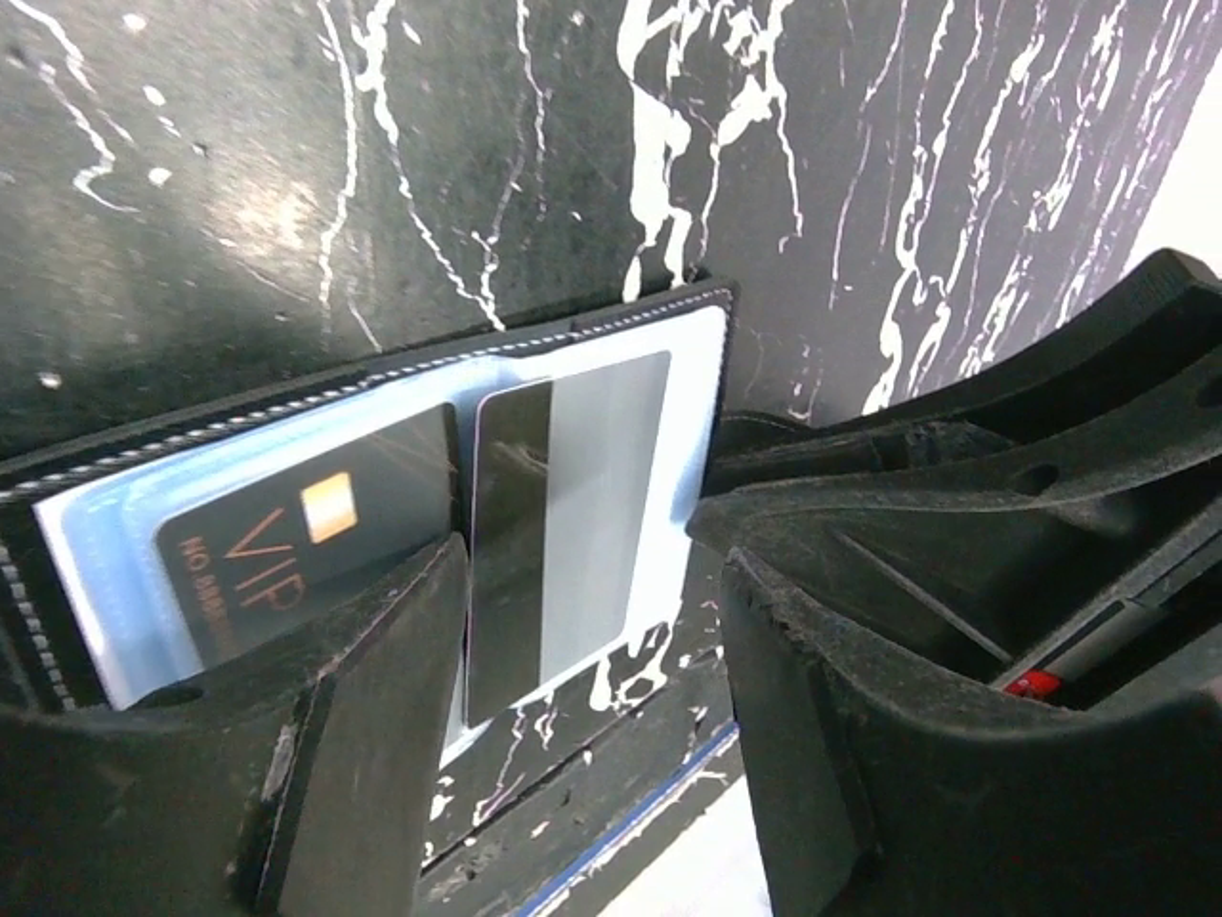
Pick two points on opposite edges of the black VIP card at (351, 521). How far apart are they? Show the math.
Actual size ≈ 5.0 cm
Endpoints: (178, 597), (455, 477)
Size in the image = √((455 - 178)² + (597 - 477)²) = 302 px
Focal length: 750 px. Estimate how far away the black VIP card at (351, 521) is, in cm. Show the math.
Distance = focal length · actual size / size in the image = 750 · 5.0 / 302 = 12.4 cm
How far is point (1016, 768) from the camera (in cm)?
4.5
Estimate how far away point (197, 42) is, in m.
0.09
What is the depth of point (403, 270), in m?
0.12
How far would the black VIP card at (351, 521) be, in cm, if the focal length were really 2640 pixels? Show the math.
Distance = focal length · actual size / size in the image = 2640 · 5.0 / 302 = 43.7 cm
